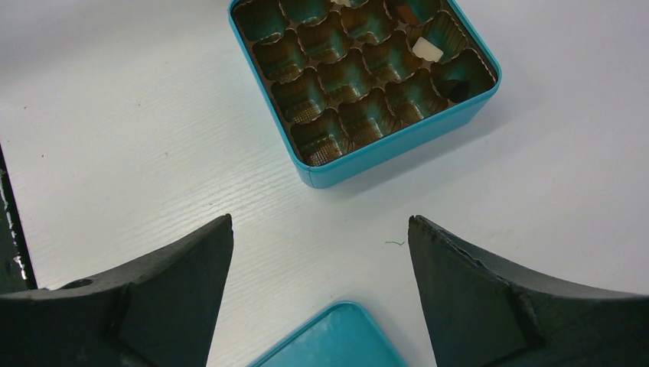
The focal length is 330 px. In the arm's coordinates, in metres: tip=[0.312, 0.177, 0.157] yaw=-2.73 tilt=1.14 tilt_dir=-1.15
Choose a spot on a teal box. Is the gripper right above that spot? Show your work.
Teal box: at (366, 97)
Where the gripper would land: (326, 246)
Gap right in the picture ≈ 0.036 m
Gap up in the picture ≈ 0.122 m
Picture right, in the arm's axes = (cos(yaw), sin(yaw)) = (cos(-2.73), sin(-2.73)) = (-0.916, -0.400)
Picture up, in the arm's axes = (-sin(yaw), cos(yaw)) = (0.400, -0.916)
Move = gap right × picture right + gap up × picture up = 0.036 × (-0.916, -0.400) + 0.122 × (0.400, -0.916) = (0.016, -0.126) m
Goal = tip + move = (0.312, 0.177) + (0.016, -0.126) = (0.328, 0.051) m
Distance to move = √(0.016² + (-0.126)²) = 0.127 m
Lined up (within 0.02 m)? 0.127 ≥ 0.02, so no
